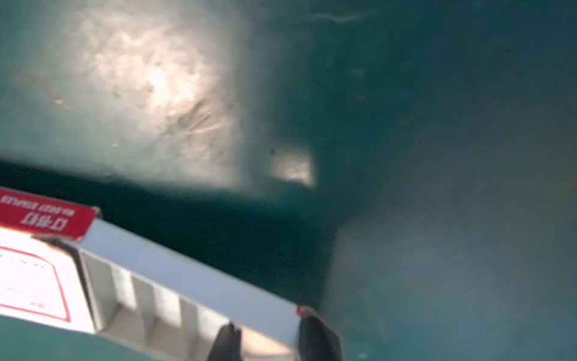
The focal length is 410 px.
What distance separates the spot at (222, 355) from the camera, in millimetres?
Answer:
Roughly 87 millimetres
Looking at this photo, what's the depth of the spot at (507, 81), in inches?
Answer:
Roughly 3.4 inches
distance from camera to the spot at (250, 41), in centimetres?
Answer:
Roughly 8.4 centimetres
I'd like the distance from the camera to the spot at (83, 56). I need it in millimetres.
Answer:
Roughly 88 millimetres
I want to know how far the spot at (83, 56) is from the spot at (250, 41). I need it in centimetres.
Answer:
Roughly 4.0 centimetres
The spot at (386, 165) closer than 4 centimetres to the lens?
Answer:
No
